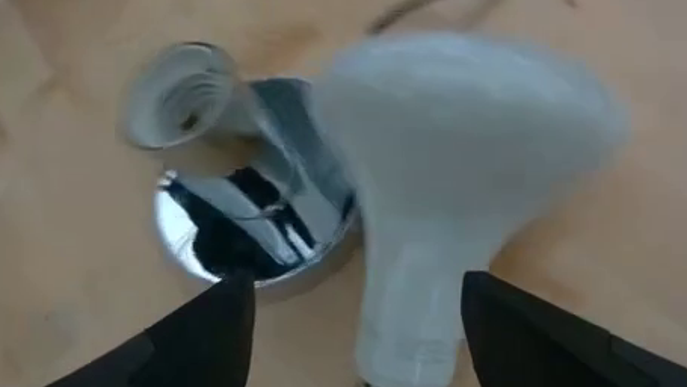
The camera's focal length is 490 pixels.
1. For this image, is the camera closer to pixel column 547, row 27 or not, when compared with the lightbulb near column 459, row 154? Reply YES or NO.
NO.
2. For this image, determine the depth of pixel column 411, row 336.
About 14.4 centimetres.
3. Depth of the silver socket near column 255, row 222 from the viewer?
About 19.1 centimetres.
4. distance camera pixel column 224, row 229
About 19.5 centimetres.
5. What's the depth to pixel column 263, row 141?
About 17.8 centimetres.
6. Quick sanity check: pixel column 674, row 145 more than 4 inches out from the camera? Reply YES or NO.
YES.
